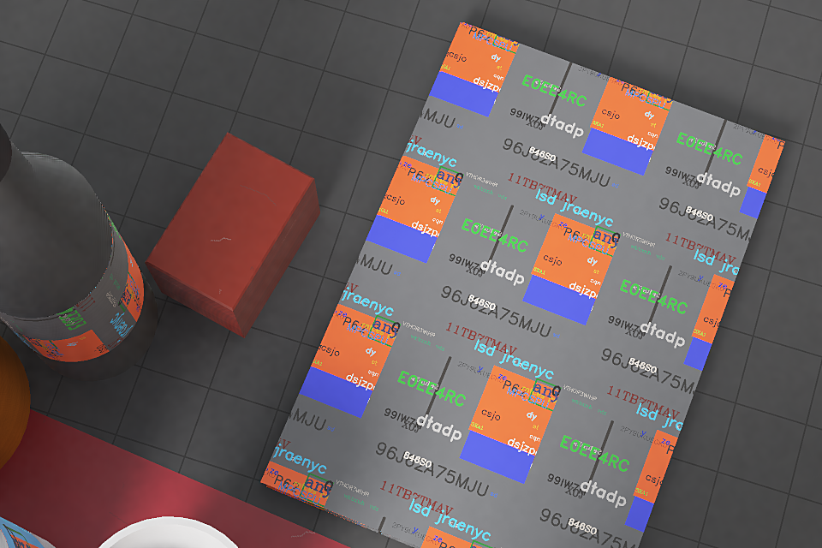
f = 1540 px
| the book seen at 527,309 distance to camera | 70.9 cm. |
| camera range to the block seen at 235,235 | 67.6 cm. |
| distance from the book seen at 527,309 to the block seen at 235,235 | 13.8 cm. |
